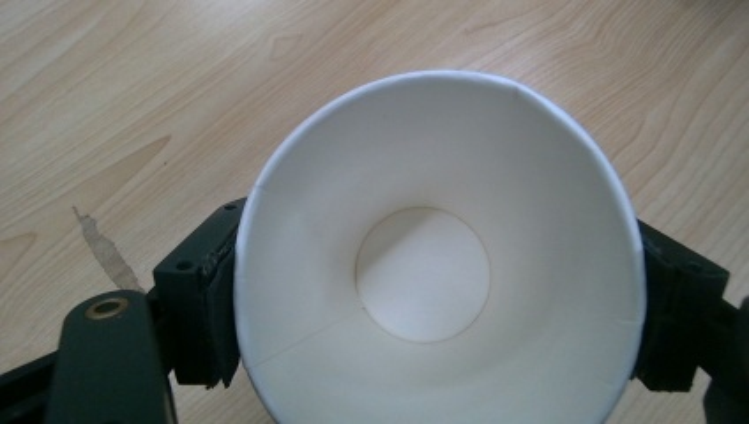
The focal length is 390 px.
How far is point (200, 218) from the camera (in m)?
0.172
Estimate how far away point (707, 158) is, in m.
0.187
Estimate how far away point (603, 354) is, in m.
0.072
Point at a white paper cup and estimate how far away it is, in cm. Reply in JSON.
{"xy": [440, 278], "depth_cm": 12.3}
